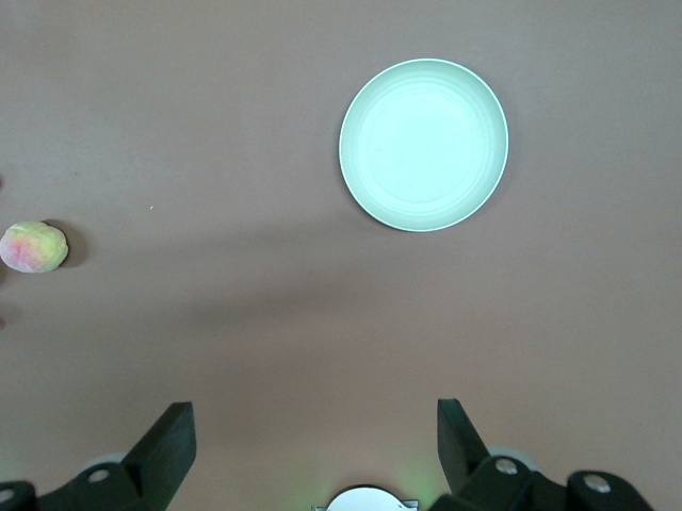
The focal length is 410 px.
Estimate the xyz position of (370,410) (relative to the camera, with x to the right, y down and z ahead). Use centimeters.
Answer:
(4.4, 25.0, 67.2)

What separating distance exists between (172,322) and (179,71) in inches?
14.64

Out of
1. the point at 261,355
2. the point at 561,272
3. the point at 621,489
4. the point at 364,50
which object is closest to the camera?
the point at 621,489

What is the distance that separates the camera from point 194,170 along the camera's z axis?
1.953 ft

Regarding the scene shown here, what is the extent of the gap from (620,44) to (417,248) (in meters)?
0.373

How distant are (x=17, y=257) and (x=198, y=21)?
41.1 centimetres

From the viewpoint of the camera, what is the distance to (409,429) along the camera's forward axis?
0.676m

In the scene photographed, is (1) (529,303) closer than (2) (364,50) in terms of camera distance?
No

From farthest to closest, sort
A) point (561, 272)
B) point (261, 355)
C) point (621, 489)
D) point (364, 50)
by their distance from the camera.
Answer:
point (261, 355), point (561, 272), point (364, 50), point (621, 489)

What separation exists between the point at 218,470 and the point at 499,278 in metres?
0.571

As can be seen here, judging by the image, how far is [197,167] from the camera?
1.950 ft

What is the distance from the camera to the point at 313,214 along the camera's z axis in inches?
23.71

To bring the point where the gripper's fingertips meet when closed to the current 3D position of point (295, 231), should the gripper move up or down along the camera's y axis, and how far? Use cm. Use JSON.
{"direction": "up", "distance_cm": 9.8}

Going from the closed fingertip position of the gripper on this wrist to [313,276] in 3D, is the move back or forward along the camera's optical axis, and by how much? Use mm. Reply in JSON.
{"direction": "forward", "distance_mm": 460}

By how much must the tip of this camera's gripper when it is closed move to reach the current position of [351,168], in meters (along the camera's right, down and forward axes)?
(0.021, -0.182, 0.405)

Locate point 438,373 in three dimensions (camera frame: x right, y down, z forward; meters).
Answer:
(0.150, 0.183, 0.651)

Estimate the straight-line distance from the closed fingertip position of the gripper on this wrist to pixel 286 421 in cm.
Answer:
56.7

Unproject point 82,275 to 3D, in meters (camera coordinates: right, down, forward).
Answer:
(-0.408, 0.028, 0.639)

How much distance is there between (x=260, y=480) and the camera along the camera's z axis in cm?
71.3

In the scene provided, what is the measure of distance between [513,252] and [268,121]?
39.8 cm

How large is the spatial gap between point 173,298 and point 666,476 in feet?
2.787

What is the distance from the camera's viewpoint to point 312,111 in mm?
569

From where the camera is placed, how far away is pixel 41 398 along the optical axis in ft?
2.278

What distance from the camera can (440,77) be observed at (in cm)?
54.4

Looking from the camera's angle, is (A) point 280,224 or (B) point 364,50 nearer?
(B) point 364,50

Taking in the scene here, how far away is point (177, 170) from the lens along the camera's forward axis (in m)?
0.596

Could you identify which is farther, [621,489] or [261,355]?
[261,355]
